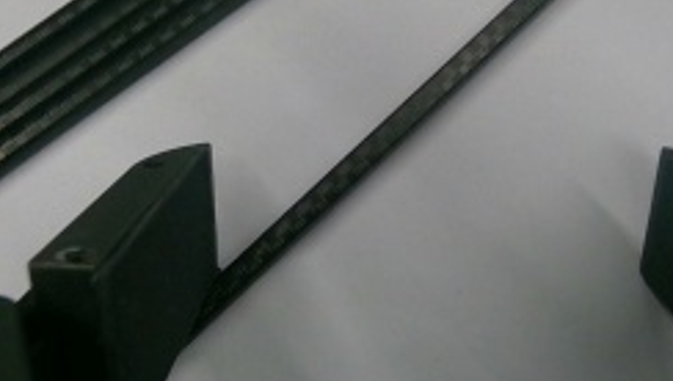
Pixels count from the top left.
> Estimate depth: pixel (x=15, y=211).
114 millimetres.
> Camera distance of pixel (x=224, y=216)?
112 millimetres.
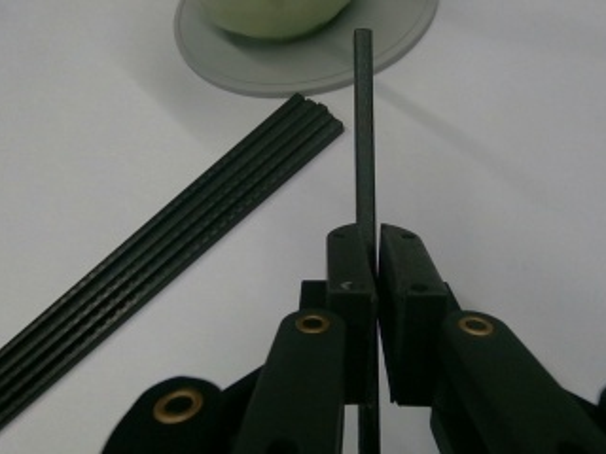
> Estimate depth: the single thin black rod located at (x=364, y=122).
116 millimetres.
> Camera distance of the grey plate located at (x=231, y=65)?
228 millimetres.
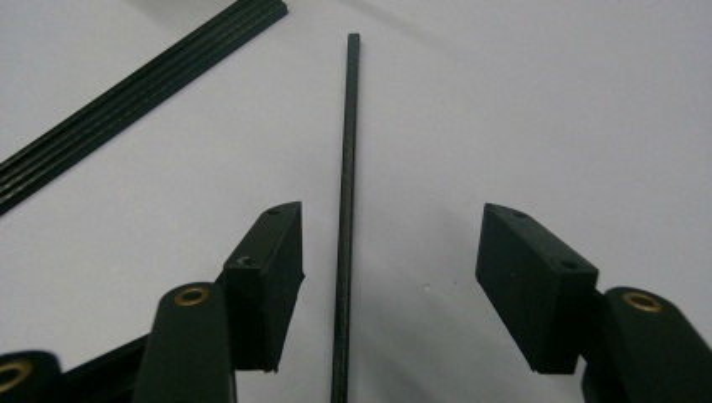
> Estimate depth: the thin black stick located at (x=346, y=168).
154 millimetres.
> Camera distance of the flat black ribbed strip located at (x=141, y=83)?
181 millimetres.
